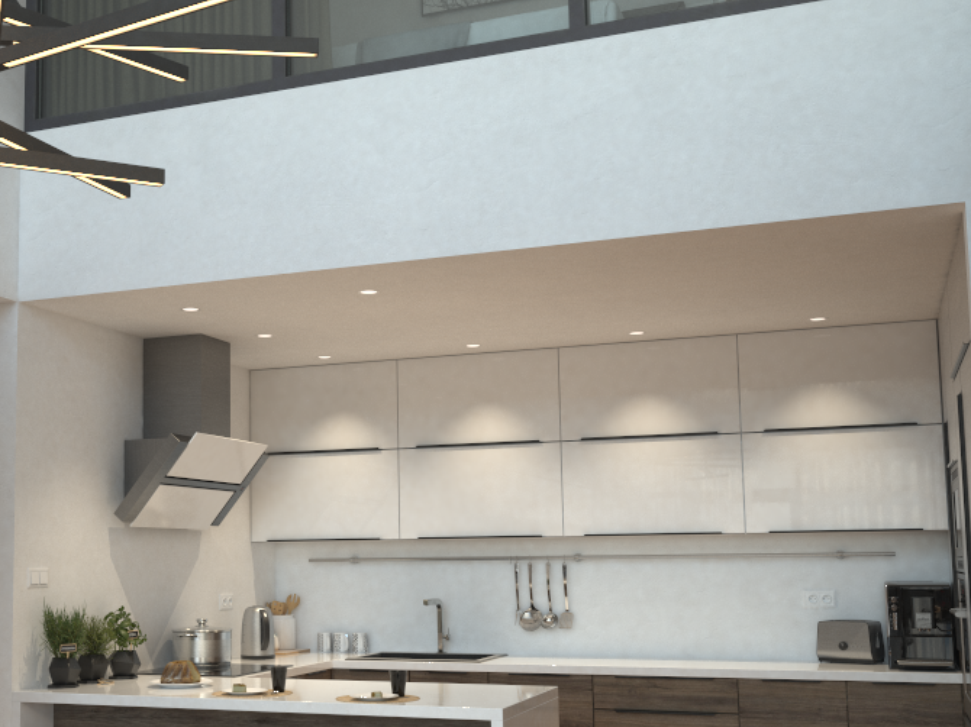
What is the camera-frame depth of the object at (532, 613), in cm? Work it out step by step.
Opposite edges: (547, 561), (547, 629)
Real span across the view ≈ 35.2 cm
Span in the image = 629 − 561 = 68 px
Focal length ≈ 1290 px
Distance from the camera = focal length × real span ÷ span in the image = 1290 × 35.2 ÷ 68 = 667.8 cm
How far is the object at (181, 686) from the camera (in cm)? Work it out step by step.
Opposite edges: (148, 684), (213, 684)
Real span across the view ≈ 26.2 cm
Span in the image = 213 − 148 = 65 px
Distance from the camera = focal length × real span ÷ span in the image = 1290 × 26.2 ÷ 65 = 520.0 cm
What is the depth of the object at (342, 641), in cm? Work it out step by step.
Opposite edges: (316, 642), (368, 644)
Real span across the view ≈ 27.9 cm
Span in the image = √((368 − 316)² + (644 − 642)²) = 52 px
Distance from the camera = focal length × real span ÷ span in the image = 1290 × 27.9 ÷ 52 = 692.1 cm
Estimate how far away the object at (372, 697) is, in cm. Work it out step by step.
Opposite edges: (347, 697), (404, 697)
Real span across the view ≈ 20.3 cm
Span in the image = 404 − 347 = 57 px
Distance from the camera = focal length × real span ÷ span in the image = 1290 × 20.3 ÷ 57 = 459.4 cm
